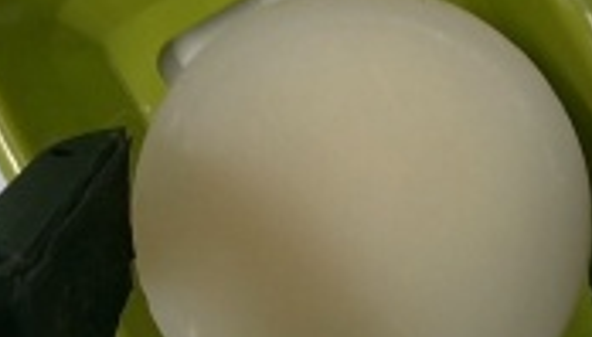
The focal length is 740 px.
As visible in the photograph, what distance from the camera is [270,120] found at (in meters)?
0.100

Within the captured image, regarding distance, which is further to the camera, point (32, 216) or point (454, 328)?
point (454, 328)

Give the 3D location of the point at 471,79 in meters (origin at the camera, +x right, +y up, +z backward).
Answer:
(0.023, 0.012, -0.098)

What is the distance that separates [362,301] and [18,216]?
0.046 m

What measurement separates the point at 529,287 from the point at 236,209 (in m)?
0.040

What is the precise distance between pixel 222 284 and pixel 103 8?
2.41 inches

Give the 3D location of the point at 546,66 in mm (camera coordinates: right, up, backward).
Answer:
(39, 16, -116)

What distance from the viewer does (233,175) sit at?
101mm

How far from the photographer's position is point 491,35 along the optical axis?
0.102m

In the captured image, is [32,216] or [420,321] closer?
[32,216]

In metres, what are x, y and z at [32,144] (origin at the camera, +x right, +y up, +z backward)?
(-0.041, 0.004, -0.116)

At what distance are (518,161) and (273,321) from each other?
0.039 meters

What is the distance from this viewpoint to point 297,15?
10.2cm

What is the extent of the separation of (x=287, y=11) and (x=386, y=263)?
3.7 cm

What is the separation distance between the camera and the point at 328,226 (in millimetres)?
99

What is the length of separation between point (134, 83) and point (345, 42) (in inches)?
2.13

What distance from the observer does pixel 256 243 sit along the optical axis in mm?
100

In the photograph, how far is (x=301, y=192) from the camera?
0.099 m

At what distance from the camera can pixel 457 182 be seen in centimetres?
9.8

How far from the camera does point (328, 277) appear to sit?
3.90 inches

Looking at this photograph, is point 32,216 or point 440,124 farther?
point 440,124
